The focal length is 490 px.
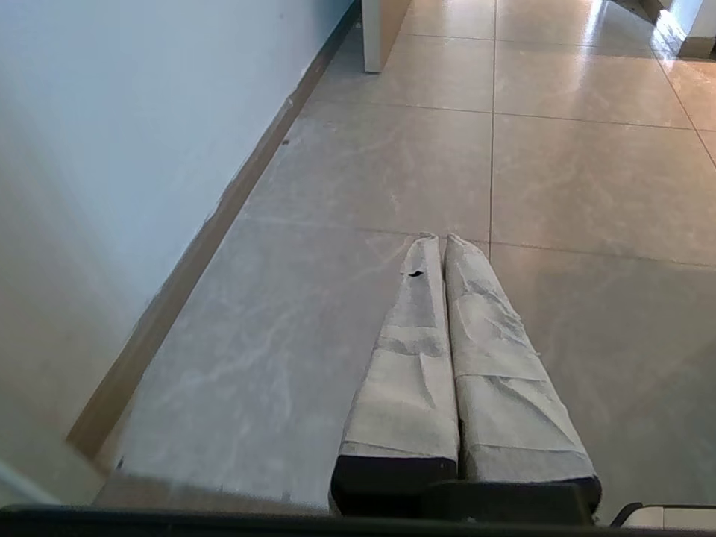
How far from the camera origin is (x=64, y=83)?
2.226 ft

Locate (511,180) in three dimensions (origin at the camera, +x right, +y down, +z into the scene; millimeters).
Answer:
(408, -233, 1267)

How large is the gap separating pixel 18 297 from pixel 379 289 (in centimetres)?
60.3

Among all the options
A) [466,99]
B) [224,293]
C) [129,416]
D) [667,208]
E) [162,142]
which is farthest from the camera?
[466,99]

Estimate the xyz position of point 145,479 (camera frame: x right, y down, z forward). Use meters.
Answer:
(-0.326, 0.325, 0.761)

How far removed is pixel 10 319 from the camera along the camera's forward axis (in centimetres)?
63.3

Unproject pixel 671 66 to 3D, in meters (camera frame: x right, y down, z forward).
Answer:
(1.184, -0.766, 1.745)

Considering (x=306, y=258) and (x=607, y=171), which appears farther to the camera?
(x=607, y=171)

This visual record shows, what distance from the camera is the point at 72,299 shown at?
28.75 inches

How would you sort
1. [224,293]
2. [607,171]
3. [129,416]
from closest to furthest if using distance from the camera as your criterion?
[129,416] → [224,293] → [607,171]

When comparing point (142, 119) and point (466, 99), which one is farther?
point (466, 99)

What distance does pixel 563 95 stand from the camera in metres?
1.599

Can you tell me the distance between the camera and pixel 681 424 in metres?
0.765

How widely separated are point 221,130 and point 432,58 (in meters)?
1.063

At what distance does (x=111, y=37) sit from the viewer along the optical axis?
75.2cm

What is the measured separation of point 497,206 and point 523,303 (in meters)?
0.318

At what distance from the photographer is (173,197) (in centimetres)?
95.5

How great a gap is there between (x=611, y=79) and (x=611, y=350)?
4.062 feet

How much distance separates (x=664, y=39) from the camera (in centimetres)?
191.9

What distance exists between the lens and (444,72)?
1748 millimetres

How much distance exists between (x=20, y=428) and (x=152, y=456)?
21.0 centimetres

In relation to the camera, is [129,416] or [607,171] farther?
[607,171]

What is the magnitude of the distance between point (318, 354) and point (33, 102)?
1.847ft
